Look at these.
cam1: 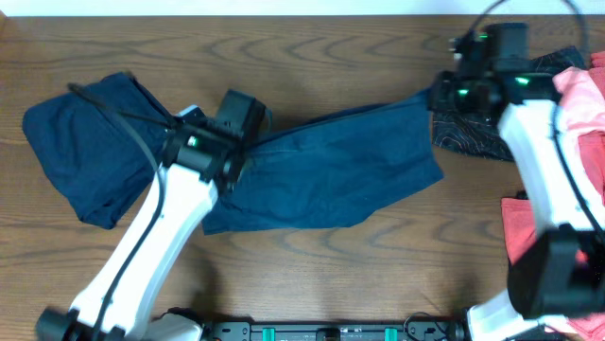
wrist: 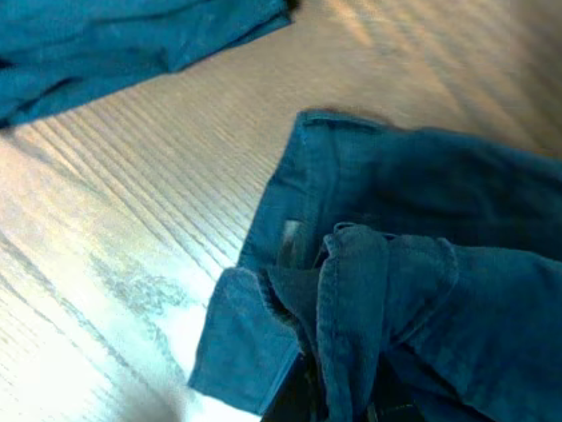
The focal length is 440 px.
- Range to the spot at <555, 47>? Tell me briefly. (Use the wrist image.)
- Maybe 25.0 centimetres.
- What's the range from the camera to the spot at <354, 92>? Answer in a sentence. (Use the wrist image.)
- That's 27.2 centimetres.
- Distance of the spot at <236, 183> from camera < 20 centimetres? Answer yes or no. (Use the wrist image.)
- no
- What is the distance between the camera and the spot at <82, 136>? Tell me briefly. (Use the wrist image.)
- 30.3 centimetres from the camera.
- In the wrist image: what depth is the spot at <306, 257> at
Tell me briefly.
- About 26.0 centimetres.
